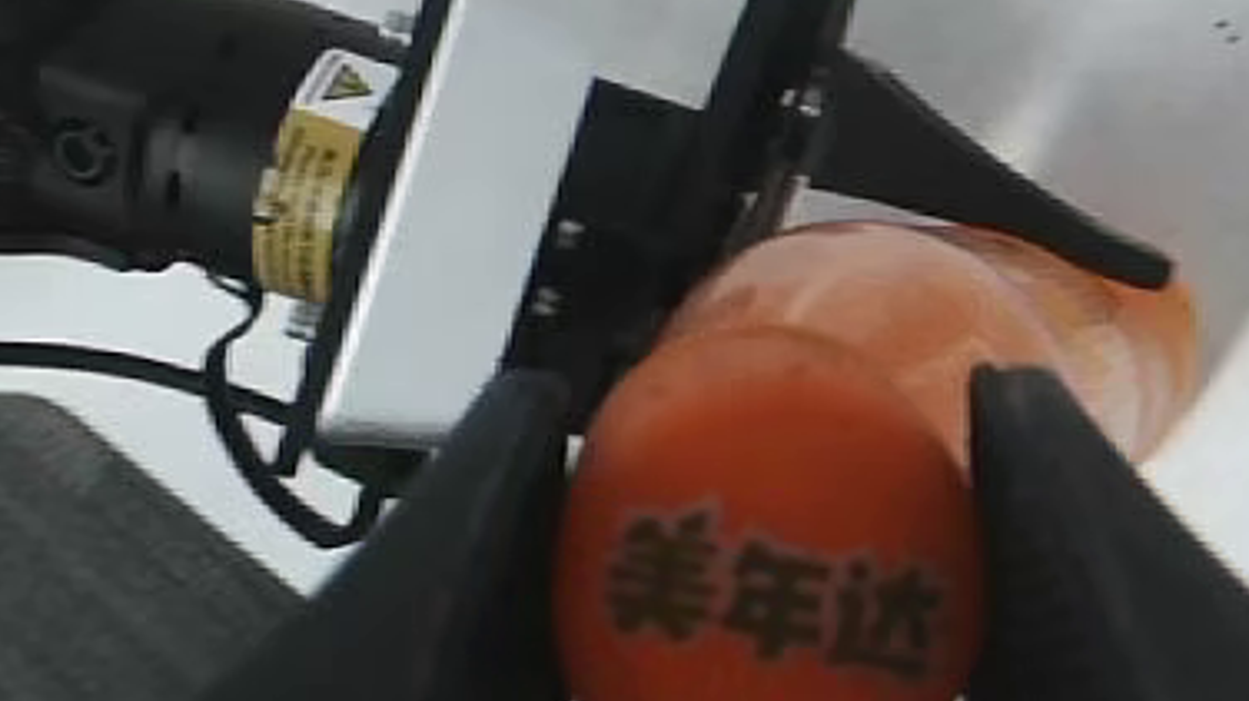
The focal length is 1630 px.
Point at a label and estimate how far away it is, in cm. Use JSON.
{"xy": [337, 104], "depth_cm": 29.4}
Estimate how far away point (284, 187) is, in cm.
29.1
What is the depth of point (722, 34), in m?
0.425
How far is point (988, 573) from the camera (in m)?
0.105
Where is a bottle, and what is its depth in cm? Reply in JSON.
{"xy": [765, 563], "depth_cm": 10.3}
